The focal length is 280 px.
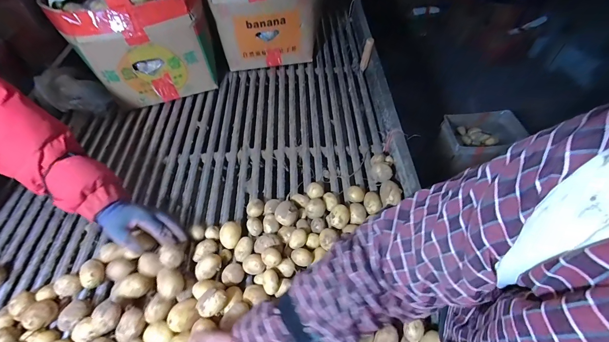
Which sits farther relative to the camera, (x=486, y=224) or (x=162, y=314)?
(x=162, y=314)

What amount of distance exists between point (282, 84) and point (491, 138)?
0.913 meters

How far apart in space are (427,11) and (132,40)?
2546 millimetres

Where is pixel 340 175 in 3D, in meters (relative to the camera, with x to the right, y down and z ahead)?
(0.085, 0.012, 0.651)

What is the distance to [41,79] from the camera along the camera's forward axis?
76.2cm

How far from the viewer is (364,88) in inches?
32.46

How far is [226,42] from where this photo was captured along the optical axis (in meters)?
0.801

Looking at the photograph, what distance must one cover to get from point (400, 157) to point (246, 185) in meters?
0.357

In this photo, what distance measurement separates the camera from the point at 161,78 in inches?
29.36

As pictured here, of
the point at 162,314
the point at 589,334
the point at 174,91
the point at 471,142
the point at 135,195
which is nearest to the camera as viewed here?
the point at 589,334

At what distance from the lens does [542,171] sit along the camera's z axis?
0.171 metres

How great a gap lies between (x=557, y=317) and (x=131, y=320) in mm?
545

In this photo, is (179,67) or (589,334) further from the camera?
(179,67)

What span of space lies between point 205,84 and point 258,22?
0.228 meters

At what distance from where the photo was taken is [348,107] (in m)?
0.784

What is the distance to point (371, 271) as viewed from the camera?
1.018ft

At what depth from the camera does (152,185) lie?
644 mm

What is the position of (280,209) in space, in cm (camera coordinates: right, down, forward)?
(-4.9, 7.9, 57.0)

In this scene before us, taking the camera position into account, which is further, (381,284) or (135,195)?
(135,195)

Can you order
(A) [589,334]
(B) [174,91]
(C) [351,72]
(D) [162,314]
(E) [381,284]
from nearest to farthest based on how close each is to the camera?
(A) [589,334] < (E) [381,284] < (D) [162,314] < (B) [174,91] < (C) [351,72]

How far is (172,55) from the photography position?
705mm

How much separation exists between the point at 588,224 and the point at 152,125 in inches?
34.11

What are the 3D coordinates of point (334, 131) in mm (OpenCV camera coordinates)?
(79, -106, 737)
